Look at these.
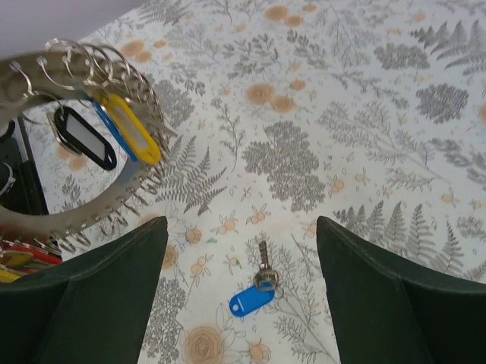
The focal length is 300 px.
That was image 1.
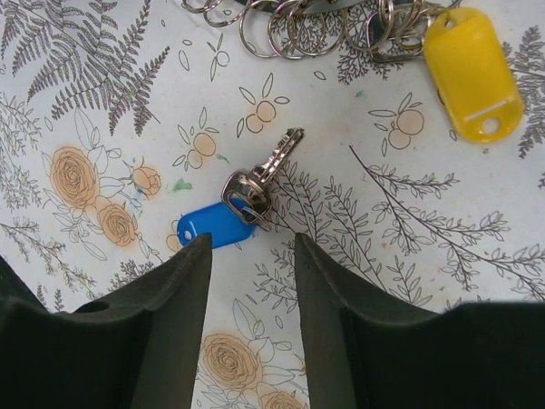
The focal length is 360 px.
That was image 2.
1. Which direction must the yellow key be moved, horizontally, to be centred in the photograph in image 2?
left
